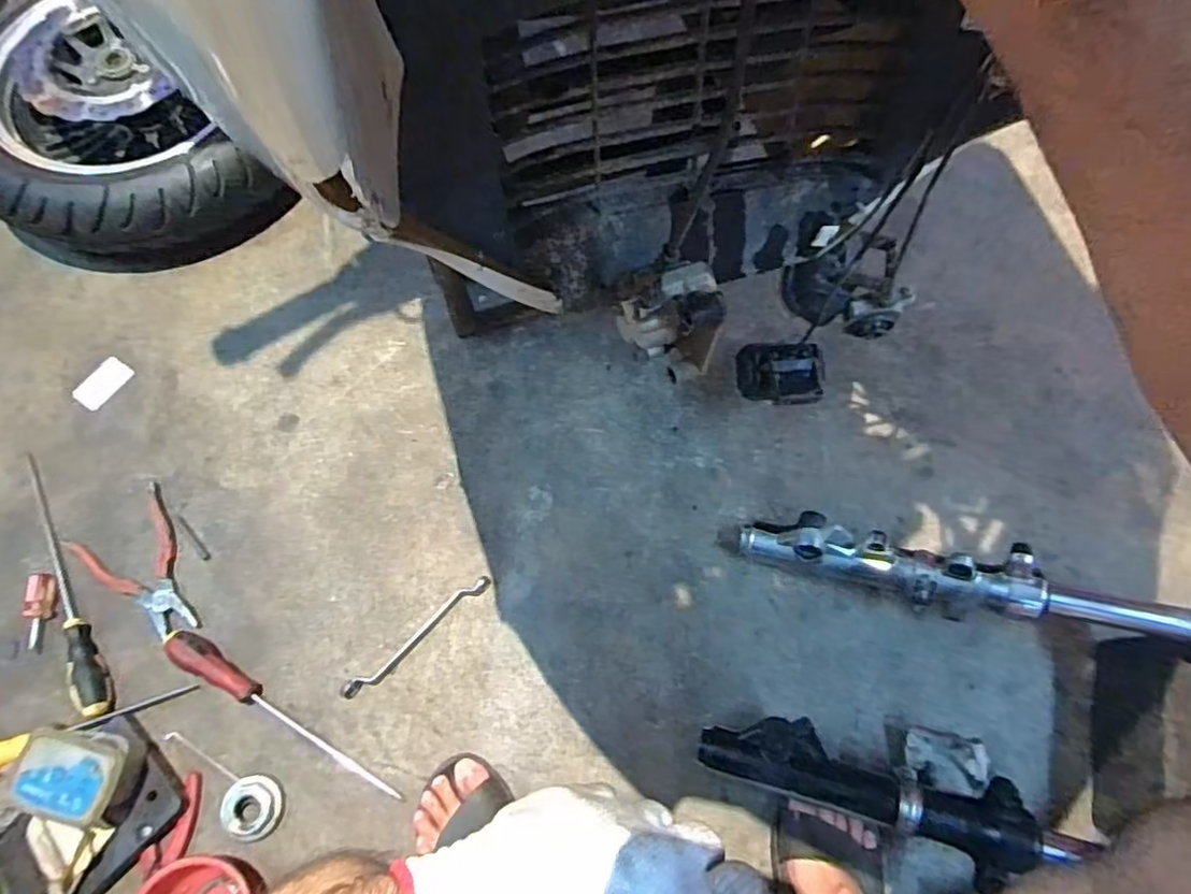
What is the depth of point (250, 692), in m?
0.684
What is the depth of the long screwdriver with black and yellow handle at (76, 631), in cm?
73.4
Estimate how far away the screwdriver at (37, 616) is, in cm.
72.5
